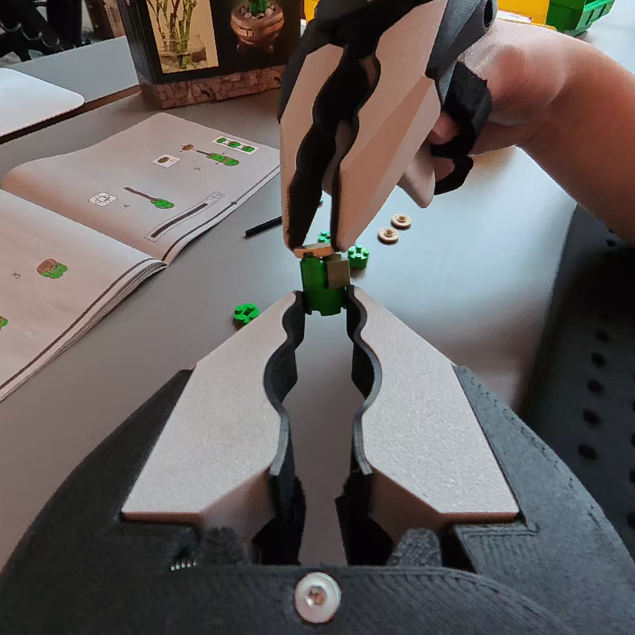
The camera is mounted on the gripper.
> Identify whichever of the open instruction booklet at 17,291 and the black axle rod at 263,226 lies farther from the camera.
The black axle rod
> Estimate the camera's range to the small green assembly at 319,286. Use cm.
13.6 cm
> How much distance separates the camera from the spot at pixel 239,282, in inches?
10.9 in
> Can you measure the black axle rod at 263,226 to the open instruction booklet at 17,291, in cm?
17.0 cm
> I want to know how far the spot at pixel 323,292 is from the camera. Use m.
0.136 m
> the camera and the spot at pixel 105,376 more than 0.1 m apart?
Yep
